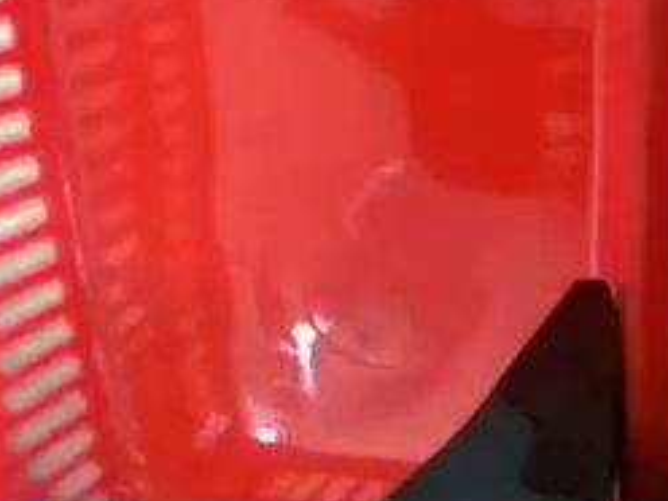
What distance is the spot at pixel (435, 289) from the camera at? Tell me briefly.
I'd say 7.1 inches.
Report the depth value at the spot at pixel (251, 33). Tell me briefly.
Estimated at 7.2 inches.
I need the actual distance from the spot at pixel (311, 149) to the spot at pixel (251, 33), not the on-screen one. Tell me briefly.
The distance is about 1.0 inches.
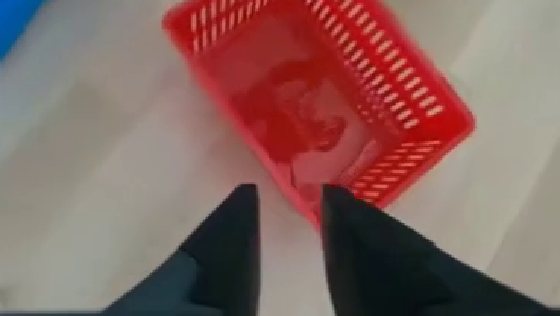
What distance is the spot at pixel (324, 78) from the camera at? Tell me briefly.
I'd say 13.0 inches.
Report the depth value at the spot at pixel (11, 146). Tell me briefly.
Estimated at 11.0 inches.
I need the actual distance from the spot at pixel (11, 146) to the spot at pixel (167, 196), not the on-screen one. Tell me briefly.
The distance is about 3.8 inches.
